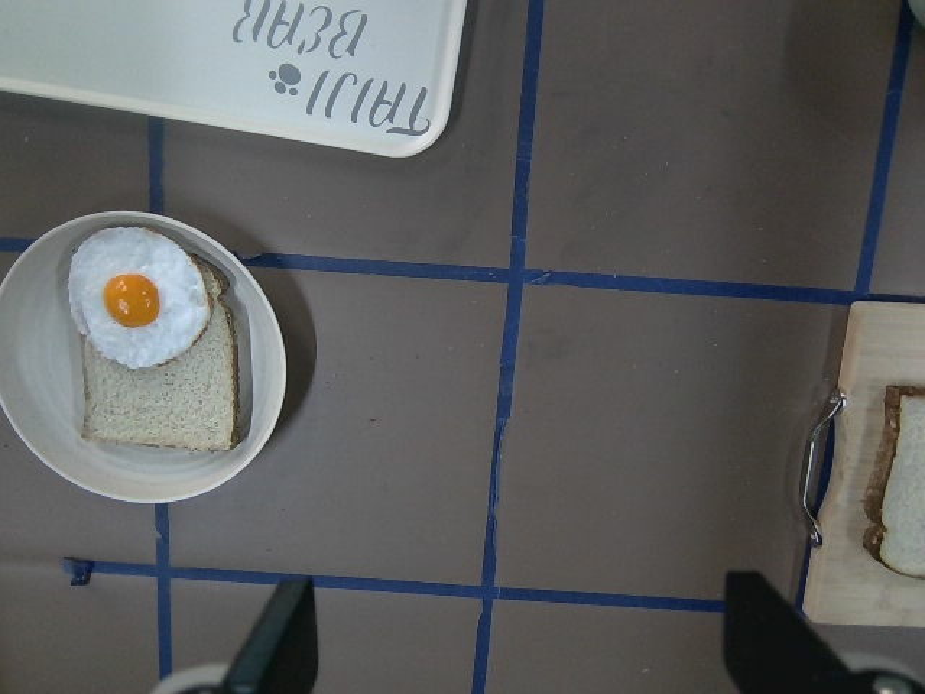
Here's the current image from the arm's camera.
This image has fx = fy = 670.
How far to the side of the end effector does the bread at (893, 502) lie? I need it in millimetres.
right 280 millimetres

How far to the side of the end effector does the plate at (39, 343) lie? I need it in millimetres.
left 306 millimetres

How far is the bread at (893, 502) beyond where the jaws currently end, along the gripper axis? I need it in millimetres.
291 millimetres

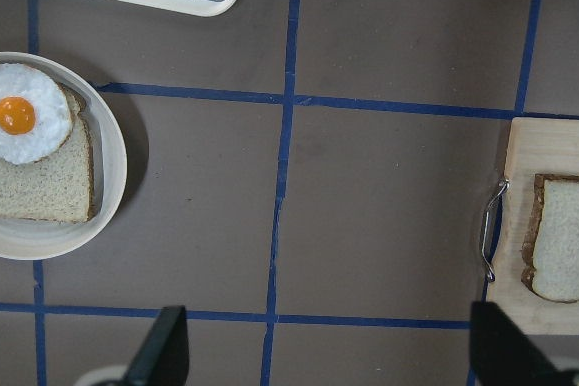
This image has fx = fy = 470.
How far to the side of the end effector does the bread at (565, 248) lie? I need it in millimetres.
right 272 millimetres

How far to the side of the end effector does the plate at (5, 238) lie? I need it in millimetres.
left 296 millimetres

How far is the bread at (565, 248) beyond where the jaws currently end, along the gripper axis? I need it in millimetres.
316 millimetres

